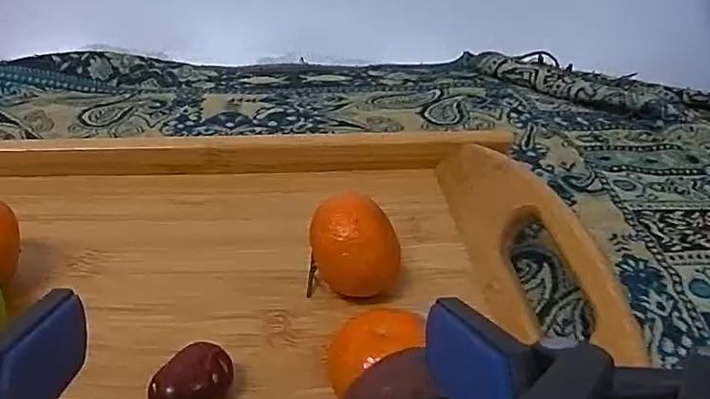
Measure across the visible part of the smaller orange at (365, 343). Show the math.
Real span ≈ 3.3 cm
Endpoints: (327, 367), (415, 314)
Span in pixels = √((415 - 327)² + (367 - 314)²) = 103 px
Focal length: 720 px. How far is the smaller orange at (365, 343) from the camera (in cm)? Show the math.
Depth = focal length × real span / span in pixels = 720 × 3.3 / 103 = 23.1 cm
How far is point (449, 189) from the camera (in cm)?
34.7
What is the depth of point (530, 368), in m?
0.097
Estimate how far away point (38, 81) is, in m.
0.533
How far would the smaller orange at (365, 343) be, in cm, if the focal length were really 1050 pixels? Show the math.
Depth = focal length × real span / span in pixels = 1050 × 3.3 / 103 = 33.6 cm
